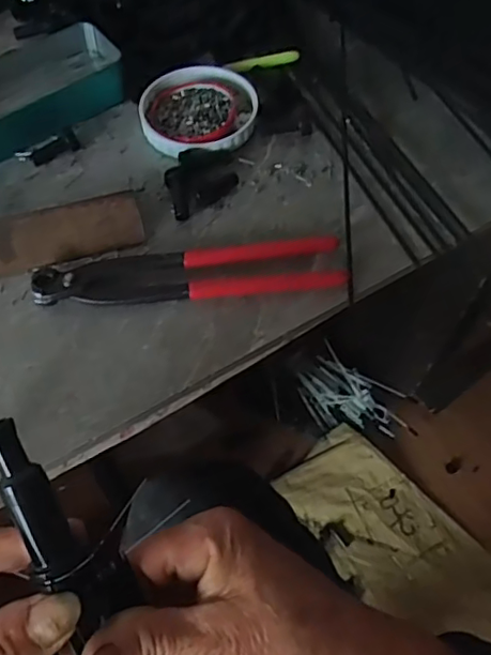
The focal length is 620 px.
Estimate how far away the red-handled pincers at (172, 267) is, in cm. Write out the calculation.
Edges: (34, 298), (343, 271)
Real size ≈ 20.1 cm
Apparent size = √((343 − 34)² + (298 − 271)²) = 310 px
Depth = focal length × real size / apparent size = 620 × 20.1 / 310 = 40.2 cm
